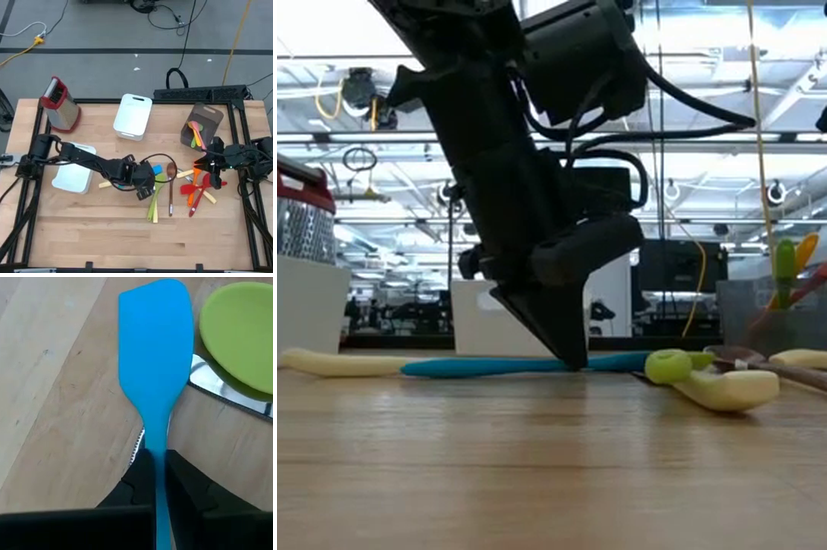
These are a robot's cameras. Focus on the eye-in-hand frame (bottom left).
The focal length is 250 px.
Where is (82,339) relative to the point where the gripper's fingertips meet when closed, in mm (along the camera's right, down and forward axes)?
(-35, -54, 3)

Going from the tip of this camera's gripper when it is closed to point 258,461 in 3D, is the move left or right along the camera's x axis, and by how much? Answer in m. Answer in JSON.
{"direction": "right", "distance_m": 0.039}

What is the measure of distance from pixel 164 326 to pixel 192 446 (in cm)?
5.2

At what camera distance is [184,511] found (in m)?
0.072

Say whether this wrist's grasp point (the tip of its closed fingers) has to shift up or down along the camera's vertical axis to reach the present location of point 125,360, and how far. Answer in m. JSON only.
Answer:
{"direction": "up", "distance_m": 0.043}

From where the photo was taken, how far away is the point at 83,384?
111 mm

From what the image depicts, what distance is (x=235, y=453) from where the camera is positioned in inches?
3.89

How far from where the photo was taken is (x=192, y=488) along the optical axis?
6.9 centimetres

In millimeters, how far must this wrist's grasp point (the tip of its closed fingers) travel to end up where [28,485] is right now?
60

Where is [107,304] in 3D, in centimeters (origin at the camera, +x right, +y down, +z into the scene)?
(-1.3, -5.0, 11.2)

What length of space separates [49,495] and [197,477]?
68 mm

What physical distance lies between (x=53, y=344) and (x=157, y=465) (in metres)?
0.074

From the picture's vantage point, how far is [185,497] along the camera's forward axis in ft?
0.226

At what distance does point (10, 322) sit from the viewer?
118 mm

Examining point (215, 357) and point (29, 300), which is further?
point (29, 300)

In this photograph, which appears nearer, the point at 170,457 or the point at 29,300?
the point at 170,457

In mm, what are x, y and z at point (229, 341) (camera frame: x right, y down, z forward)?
(37, -28, 97)

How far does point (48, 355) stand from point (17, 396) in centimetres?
2.4

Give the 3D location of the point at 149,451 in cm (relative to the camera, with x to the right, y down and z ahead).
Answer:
(0.5, 1.6, 10.2)

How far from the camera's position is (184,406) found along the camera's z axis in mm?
103

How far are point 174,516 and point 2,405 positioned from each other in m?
0.091

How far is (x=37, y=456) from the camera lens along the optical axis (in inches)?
4.36

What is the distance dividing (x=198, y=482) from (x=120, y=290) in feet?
0.296

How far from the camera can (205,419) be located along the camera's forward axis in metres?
0.100
